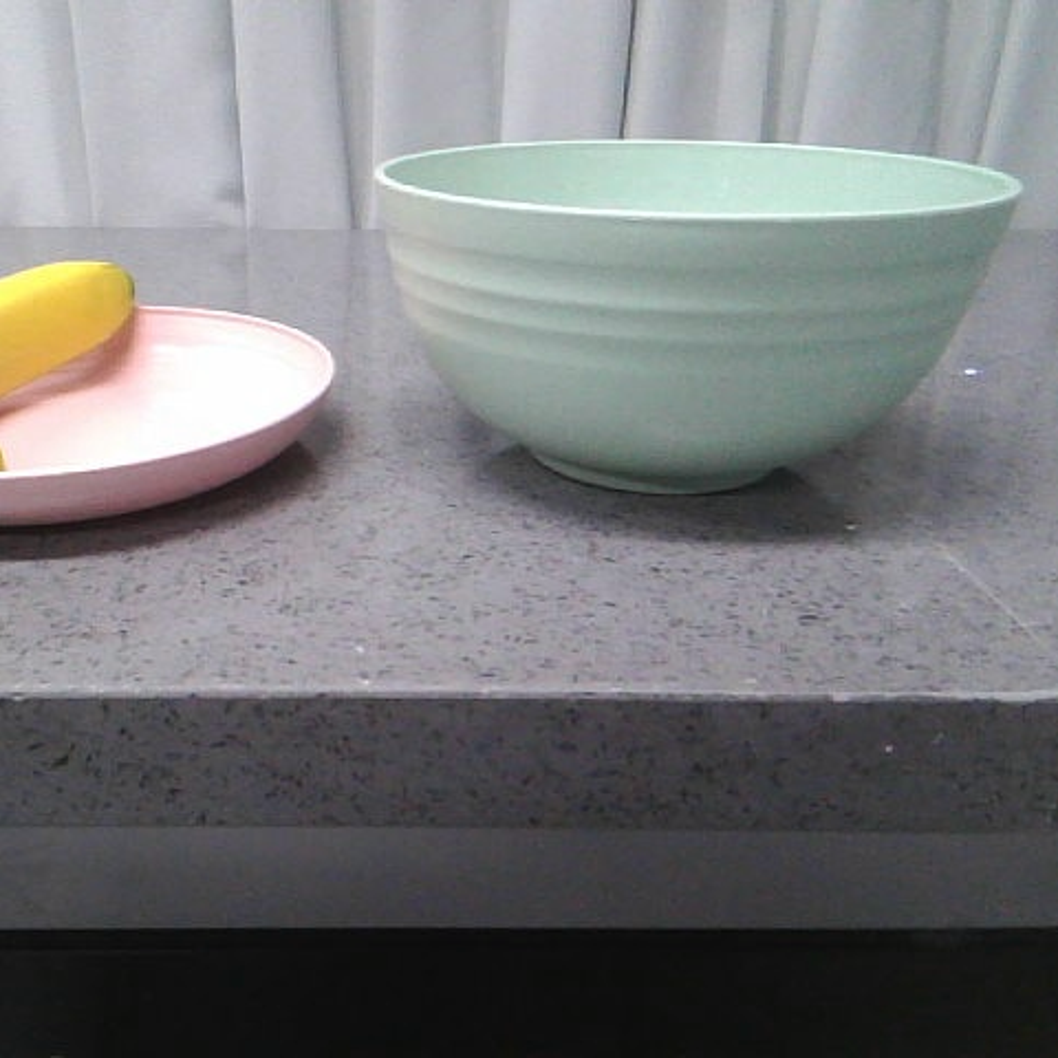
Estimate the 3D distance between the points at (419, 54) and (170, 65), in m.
0.182
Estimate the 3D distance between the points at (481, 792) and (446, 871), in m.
0.046
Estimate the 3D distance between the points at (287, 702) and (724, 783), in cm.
10.6
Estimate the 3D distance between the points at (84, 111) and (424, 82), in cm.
25.2
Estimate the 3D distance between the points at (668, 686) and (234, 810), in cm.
10.8
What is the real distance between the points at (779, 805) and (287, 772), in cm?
11.9
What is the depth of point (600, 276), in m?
0.280
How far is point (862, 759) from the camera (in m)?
0.256
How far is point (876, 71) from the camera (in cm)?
78.7
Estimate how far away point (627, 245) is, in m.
0.274
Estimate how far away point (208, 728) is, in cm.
25.4
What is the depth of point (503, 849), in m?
0.293
